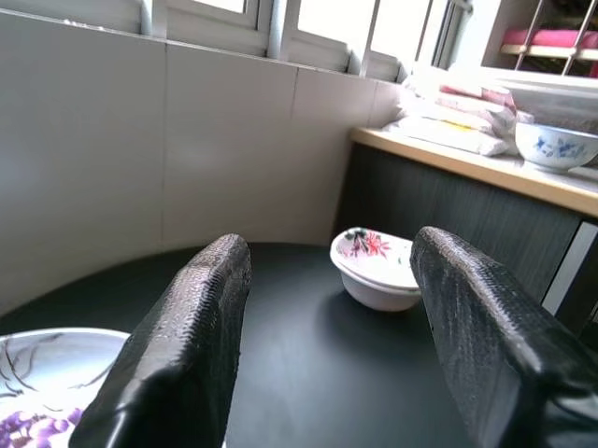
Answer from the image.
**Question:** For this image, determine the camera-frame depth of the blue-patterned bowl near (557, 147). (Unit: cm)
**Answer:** 53.3

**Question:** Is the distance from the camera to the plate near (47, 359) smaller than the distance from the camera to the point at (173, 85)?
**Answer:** Yes

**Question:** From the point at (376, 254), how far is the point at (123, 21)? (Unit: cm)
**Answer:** 40.9

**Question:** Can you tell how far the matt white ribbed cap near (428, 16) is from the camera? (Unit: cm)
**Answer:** Not visible

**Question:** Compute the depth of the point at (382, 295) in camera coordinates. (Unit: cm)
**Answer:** 39.2

